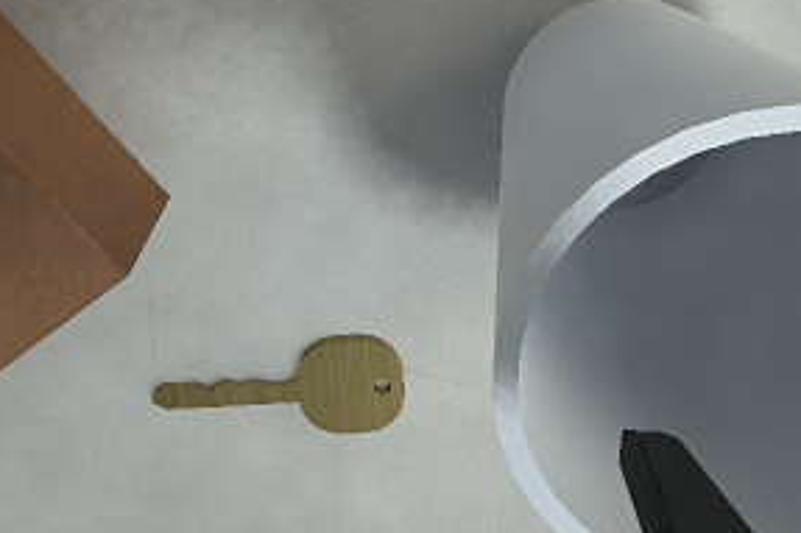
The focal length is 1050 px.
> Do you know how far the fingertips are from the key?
12 cm
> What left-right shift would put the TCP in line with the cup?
right by 8 cm
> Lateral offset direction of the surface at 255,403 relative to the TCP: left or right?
left
